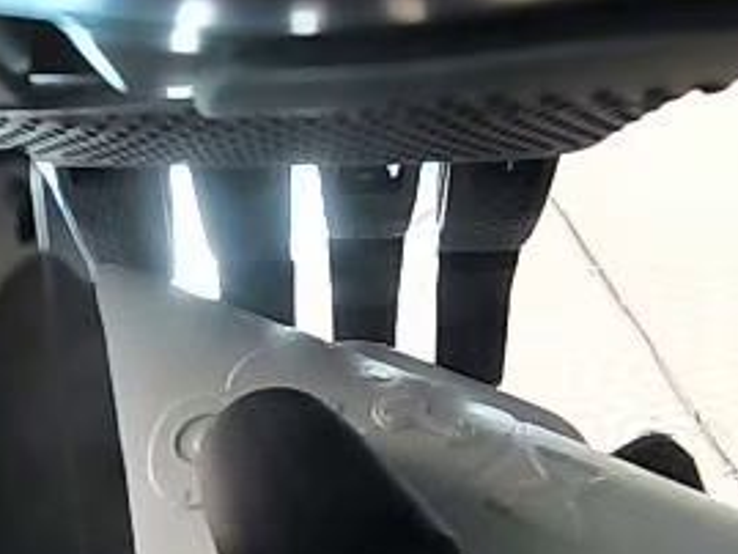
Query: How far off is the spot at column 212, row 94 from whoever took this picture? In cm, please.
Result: 6.2 centimeters
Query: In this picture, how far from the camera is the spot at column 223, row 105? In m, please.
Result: 0.064 meters
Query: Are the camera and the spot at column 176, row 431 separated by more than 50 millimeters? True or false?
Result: True
